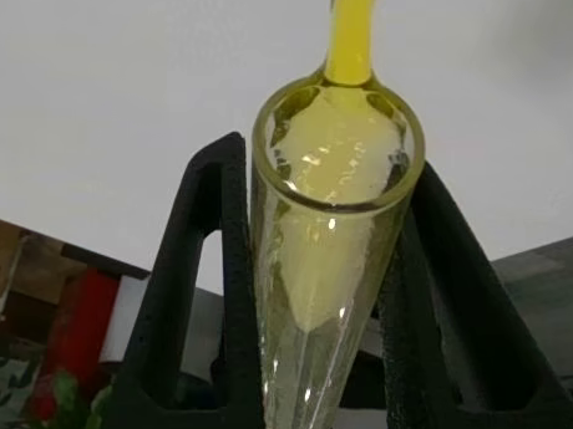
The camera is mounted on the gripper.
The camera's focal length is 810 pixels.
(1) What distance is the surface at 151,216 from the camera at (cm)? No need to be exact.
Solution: 43 cm
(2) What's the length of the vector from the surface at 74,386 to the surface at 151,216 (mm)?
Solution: 2443 mm
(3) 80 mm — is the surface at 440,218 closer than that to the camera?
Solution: No
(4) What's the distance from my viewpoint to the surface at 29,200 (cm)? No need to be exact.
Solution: 45 cm
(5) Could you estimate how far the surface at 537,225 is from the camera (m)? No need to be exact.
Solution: 0.36 m
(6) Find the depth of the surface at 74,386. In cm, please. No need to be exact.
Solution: 271 cm
